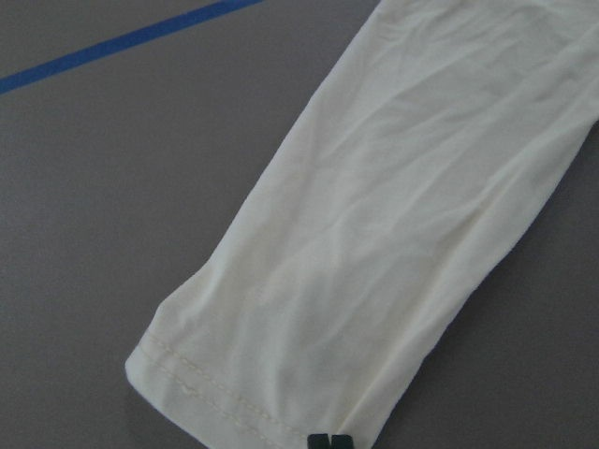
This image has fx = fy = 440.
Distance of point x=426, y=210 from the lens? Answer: 18.5 centimetres
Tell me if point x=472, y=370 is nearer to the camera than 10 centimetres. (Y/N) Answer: N
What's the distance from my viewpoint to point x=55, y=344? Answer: 18.0 centimetres
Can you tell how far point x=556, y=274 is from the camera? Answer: 17.6 centimetres
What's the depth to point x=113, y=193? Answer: 20.1 centimetres
